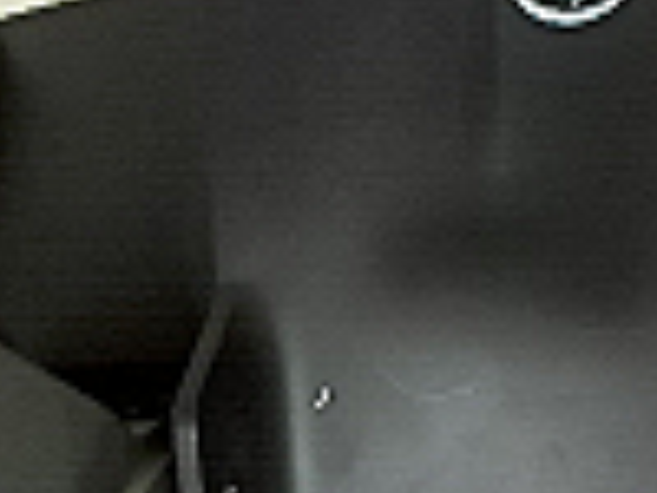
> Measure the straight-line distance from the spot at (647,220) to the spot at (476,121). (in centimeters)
approx 8.1cm
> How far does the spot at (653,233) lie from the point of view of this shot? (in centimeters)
I'd estimate 24.3cm.
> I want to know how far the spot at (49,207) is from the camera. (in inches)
I'd estimate 14.6in.
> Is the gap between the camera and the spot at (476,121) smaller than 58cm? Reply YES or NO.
YES
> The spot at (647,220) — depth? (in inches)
9.6in, roughly.
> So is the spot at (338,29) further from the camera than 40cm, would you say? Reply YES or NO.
NO
